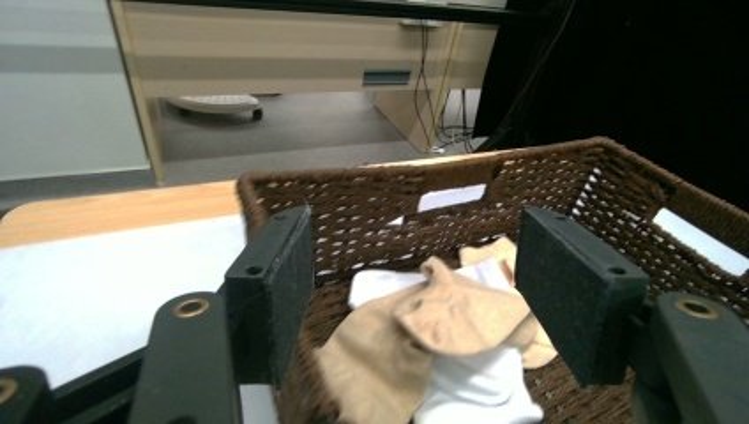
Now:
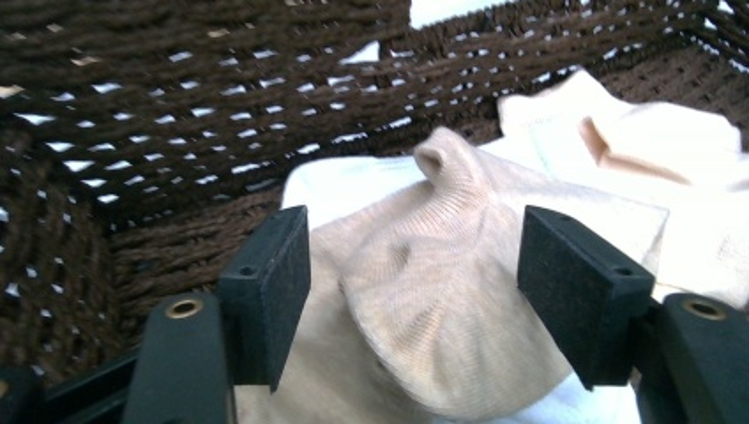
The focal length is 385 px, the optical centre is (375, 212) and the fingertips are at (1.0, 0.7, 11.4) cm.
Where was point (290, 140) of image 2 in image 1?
[352, 259]
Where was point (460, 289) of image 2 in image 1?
[443, 315]
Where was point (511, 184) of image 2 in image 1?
[464, 284]
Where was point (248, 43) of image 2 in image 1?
[351, 213]
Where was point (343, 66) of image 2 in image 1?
[386, 225]
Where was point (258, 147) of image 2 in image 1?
[336, 261]
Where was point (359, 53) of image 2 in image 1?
[394, 220]
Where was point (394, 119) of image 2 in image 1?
[404, 254]
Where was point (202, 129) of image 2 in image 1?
[317, 249]
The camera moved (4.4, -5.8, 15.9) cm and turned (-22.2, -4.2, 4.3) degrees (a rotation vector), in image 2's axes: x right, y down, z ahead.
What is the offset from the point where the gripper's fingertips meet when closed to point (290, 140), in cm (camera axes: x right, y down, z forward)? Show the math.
Match in image 1: (352, 259)
Lens distortion: small
Without the rotation = (352, 259) rotated by (22.2, 4.2, -4.3) degrees = (378, 108)
Disparity in x = 378 - 290 = 88 px
Pixels from centre = 378 - 375 = 3 px
Depth = (focal length * move right - pixels from centre * move ahead) / disparity = (385 * 4.4 - 3 * 15.9) / 88 = (1694 - 47.7) / 88 = 1646.3 / 88 = 18.7 cm
Right of the camera = (x - centre x) * depth / focal length = (290 - 375) * 18.7 / 385 = -4.1 cm
Down from the camera = (y - centre y) * depth / focal length = (140 - 212) * 18.7 / 385 = -3.5 cm
Offset = (right, down, depth) - fingertips = (-4.1, -3.5, 18.7) - (1.0, 0.7, 11.4) = (-5.1, -4.2, 7.3) cm
Would the fingertips close on that exact spot? no
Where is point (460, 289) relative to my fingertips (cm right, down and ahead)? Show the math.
Match in image 1: (443, 315)
Lens distortion: small
Without the rotation = (443, 315) rotated by (22.2, 4.2, -4.3) degrees = (473, 157)
Disparity in y = 157 - 289 = -132 px
Pixels from centre = 157 - 212 = -55 px
Depth = (focal length * move down - pixels from centre * move ahead) / disparity = (385 * (-5.8) - (-55) * 15.9) / (-132) = (-2233 - (-874.5)) / (-132) = -1358.5 / (-132) = 10.3 cm
Right of the camera = (x - centre x) * depth / focal length = (460 - 375) * 10.3 / 385 = 2.3 cm
Down from the camera = (y - centre y) * depth / focal length = (289 - 212) * 10.3 / 385 = 2.1 cm
Offset = (right, down, depth) - fingertips = (2.3, 2.1, 10.3) - (1.0, 0.7, 11.4) = (1.3, 1.4, -1.1) cm
Would the fingertips close on that exact spot? yes
